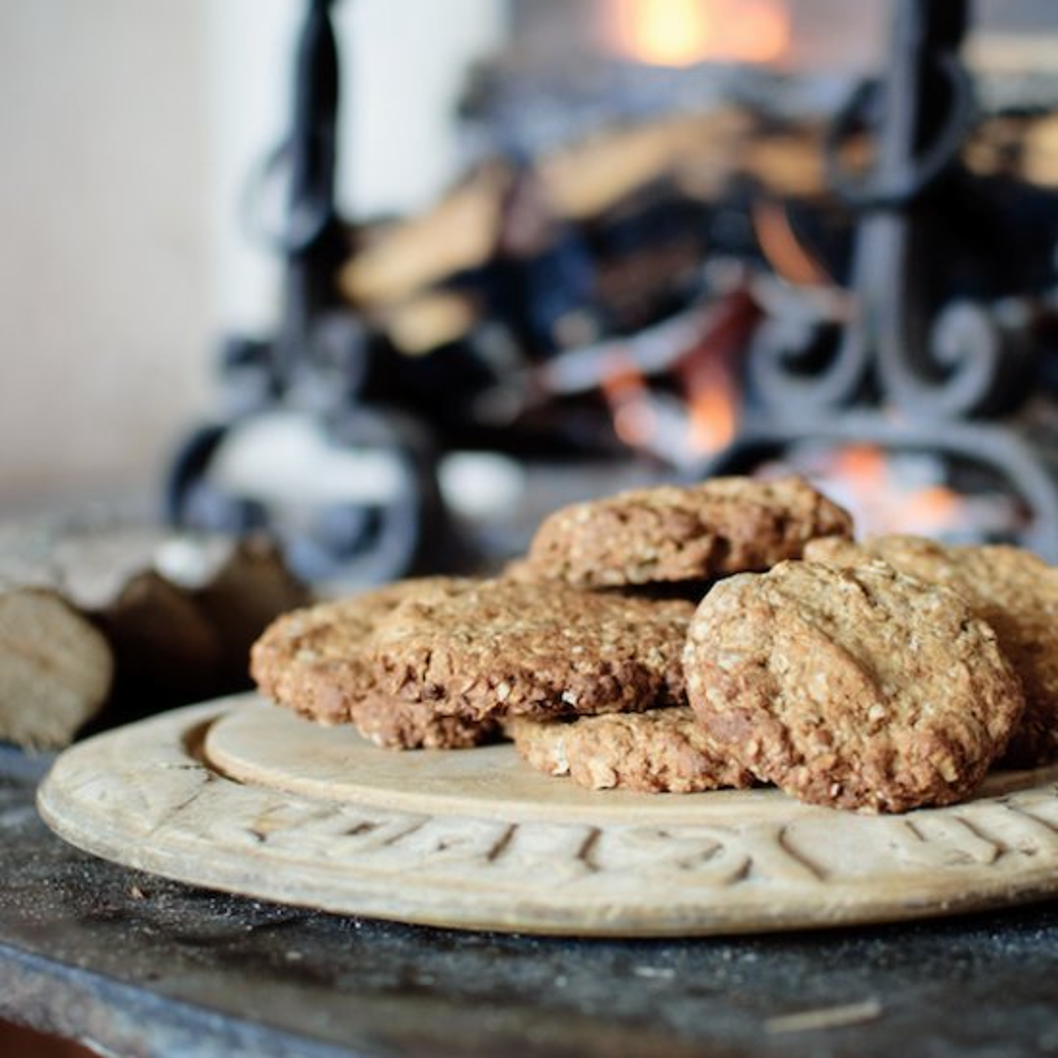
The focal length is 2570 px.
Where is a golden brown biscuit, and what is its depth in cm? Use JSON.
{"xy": [851, 685], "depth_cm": 56.0}
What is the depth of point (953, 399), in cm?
80.9
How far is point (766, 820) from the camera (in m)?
0.562
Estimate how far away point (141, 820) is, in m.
0.574
